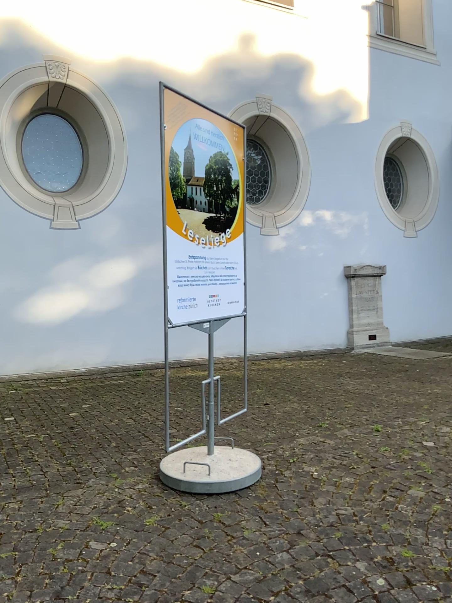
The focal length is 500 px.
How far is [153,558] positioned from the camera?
2189mm

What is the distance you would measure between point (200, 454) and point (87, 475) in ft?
2.32

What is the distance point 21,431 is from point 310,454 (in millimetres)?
2345

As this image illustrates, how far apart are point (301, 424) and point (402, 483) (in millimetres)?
1307

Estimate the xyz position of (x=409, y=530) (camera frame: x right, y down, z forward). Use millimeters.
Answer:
(892, 1135, 2418)

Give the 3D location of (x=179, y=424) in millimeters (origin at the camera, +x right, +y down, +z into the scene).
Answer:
(-412, 1153, 4477)

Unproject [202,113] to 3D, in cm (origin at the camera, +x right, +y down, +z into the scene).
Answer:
(-13, -107, 294)

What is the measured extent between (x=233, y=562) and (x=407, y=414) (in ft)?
9.23

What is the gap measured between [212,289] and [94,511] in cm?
143

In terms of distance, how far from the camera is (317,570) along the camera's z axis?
211 cm

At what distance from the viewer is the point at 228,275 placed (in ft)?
11.0

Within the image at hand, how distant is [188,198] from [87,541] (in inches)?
73.9

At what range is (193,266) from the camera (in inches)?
118

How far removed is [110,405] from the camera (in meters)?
4.99

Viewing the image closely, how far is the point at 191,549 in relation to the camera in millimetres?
2270

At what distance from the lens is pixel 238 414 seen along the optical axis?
4.47 m

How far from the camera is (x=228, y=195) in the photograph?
3.31m

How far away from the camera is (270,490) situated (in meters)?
2.89
